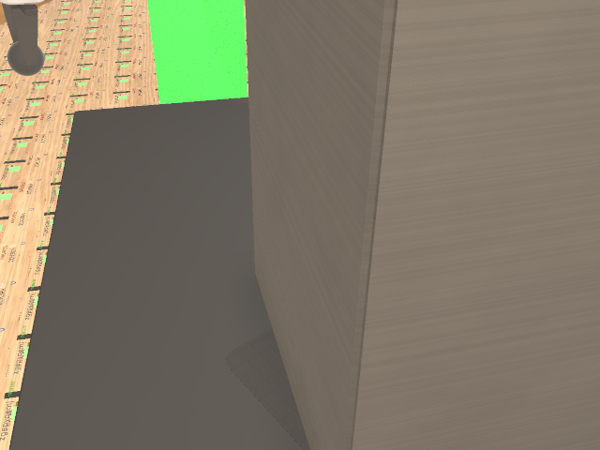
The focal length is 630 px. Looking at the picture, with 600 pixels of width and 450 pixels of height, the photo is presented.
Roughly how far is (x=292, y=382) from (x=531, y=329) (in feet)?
0.72

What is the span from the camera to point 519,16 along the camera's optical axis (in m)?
0.22

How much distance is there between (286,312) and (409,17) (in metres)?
0.30

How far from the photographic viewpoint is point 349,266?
0.29 meters

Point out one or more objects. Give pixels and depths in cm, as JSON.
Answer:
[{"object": "ball", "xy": [20, 62], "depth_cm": 74.7}]

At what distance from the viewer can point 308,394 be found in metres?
0.43

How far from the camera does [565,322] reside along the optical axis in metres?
0.33

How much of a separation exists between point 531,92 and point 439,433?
0.21 metres

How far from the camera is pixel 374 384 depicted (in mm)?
323

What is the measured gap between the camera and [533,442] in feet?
1.30

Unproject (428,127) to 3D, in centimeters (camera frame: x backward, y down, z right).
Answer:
(-24.1, -3.7, 4.9)

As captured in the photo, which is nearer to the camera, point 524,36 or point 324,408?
point 524,36

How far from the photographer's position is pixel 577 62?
24.1 centimetres

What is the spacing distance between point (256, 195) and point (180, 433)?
0.20 m

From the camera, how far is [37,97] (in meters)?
2.65

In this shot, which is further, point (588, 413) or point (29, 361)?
point (29, 361)

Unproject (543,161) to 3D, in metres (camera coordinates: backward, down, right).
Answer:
(-0.266, -0.026, 0.101)

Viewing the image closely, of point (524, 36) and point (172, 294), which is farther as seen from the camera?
point (172, 294)
